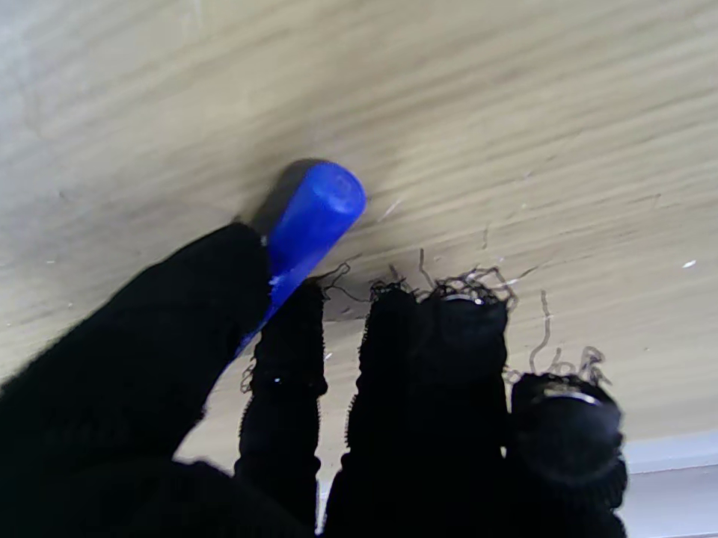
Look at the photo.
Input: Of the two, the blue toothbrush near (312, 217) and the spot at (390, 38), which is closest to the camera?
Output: the spot at (390, 38)
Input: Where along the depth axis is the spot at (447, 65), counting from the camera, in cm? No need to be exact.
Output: 7 cm
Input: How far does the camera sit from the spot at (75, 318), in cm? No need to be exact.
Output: 14 cm
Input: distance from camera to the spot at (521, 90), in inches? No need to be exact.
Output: 3 in
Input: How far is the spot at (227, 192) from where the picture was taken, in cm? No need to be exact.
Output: 9 cm
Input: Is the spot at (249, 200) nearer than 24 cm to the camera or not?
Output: yep
